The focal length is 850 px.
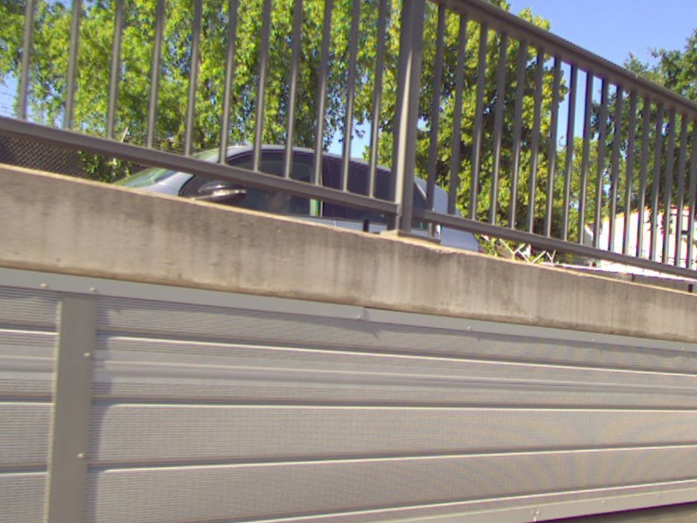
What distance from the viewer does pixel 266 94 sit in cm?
285

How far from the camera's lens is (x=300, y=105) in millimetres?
2928

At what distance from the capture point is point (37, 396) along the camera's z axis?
211 centimetres

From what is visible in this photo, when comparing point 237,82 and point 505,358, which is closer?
point 237,82

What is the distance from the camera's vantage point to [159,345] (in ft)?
7.63

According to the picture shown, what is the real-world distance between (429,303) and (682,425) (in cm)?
174

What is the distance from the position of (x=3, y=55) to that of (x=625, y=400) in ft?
9.40

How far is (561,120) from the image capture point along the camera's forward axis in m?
3.93

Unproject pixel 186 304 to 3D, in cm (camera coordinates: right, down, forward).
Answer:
(-46, 12, 240)

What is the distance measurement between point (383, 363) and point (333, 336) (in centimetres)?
26

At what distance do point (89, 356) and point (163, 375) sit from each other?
0.23 m

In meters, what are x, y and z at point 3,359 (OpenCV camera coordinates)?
(-0.84, 0.23, 2.06)

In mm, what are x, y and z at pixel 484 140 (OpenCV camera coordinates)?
(560, -476, 3543)

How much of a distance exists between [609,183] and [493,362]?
134 cm

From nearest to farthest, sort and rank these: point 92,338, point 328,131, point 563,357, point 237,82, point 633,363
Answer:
1. point 92,338
2. point 237,82
3. point 328,131
4. point 563,357
5. point 633,363

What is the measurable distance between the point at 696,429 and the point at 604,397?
810 mm

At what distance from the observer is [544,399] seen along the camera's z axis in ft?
11.2

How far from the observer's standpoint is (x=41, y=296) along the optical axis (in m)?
2.13

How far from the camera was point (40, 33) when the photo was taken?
2.33 m

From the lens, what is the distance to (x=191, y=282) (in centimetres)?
249

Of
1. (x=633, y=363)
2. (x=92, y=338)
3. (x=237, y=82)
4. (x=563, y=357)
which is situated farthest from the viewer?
(x=633, y=363)

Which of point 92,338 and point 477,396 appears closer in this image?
point 92,338

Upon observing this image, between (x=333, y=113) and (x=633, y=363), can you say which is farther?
(x=633, y=363)
